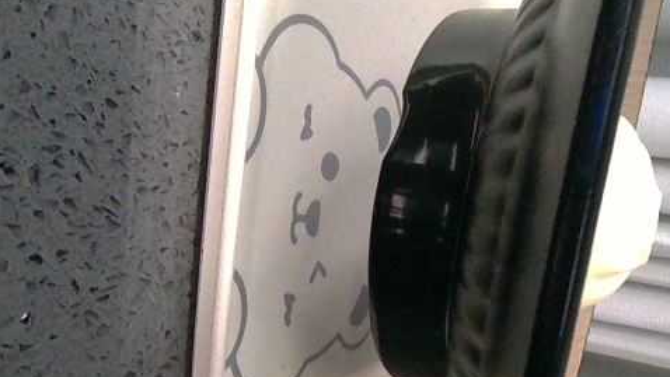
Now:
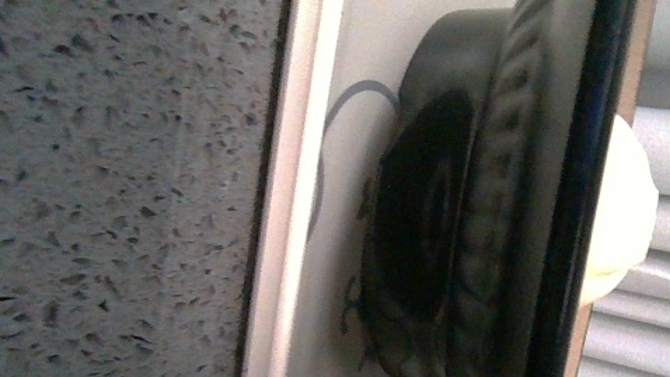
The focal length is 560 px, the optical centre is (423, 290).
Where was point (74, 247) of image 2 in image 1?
[52, 122]
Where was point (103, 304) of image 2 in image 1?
[77, 175]
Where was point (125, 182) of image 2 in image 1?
[92, 75]
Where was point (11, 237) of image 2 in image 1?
[1, 104]
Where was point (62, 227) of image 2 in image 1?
[41, 103]
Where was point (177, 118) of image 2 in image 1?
[133, 26]
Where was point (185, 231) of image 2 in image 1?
[145, 125]
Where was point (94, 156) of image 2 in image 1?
[65, 48]
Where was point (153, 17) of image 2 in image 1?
out of view
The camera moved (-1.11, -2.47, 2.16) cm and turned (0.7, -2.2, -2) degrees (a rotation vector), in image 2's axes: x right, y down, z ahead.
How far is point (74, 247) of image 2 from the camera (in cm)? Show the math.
In image 1: (52, 122)
Lens distortion: small
With the camera's turn undone = (52, 122) rotated by (-0.7, 2.2, 2) degrees = (89, 121)
Disparity in y = 121 − 247 = -126 px
Pixels from centre = 121 − 290 = -169 px
Depth = (focal length × move down − pixels from centre × move ahead) ÷ disparity = (560 × (-2.47) − (-169) × 2.16) ÷ (-126) = (-1383.2 − (-365.04)) ÷ (-126) = -1018.16 ÷ (-126) = 8.1 cm
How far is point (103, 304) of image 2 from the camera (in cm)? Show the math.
In image 1: (77, 175)
Lens distortion: small
With the camera's turn undone = (77, 175) rotated by (-0.7, 2.2, 2) degrees = (111, 173)
Disparity in y = 173 − 304 = -131 px
Pixels from centre = 173 − 290 = -117 px
Depth = (focal length × move down − pixels from centre × move ahead) ÷ disparity = (560 × (-2.47) − (-117) × 2.16) ÷ (-131) = (-1383.2 − (-252.72)) ÷ (-131) = -1130.48 ÷ (-131) = 8.6 cm
